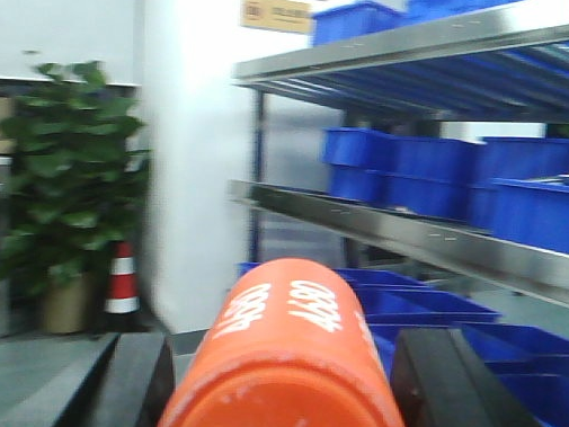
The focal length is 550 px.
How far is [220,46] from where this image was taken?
9.776ft

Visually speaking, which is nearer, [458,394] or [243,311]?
[458,394]

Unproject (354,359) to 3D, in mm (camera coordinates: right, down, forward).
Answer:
(12, 24, 93)

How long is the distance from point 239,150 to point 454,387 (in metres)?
3.082

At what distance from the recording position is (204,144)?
120.69 inches

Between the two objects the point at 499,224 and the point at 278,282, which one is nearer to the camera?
the point at 278,282

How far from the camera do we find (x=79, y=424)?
84mm

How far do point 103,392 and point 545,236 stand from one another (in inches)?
51.73

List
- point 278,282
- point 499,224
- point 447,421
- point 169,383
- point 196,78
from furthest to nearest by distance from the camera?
point 196,78
point 499,224
point 278,282
point 169,383
point 447,421

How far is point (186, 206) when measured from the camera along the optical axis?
3088 mm

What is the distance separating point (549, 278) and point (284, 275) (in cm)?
116.9

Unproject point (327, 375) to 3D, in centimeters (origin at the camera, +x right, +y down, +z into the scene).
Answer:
(0.7, 2.5, 8.6)

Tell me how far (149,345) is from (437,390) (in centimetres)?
5.2

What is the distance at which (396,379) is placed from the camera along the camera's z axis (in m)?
0.102

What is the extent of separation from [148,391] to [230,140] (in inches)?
120.13

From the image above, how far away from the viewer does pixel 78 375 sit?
93 mm

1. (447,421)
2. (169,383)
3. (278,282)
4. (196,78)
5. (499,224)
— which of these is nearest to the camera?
(447,421)

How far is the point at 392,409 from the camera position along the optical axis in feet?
0.292

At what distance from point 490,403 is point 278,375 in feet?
0.107

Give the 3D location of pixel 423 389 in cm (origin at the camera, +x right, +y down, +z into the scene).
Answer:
(2.2, 2.8, 9.0)

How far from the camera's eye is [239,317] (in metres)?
0.112

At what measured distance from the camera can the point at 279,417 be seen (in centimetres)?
8.5

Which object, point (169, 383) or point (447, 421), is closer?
point (447, 421)
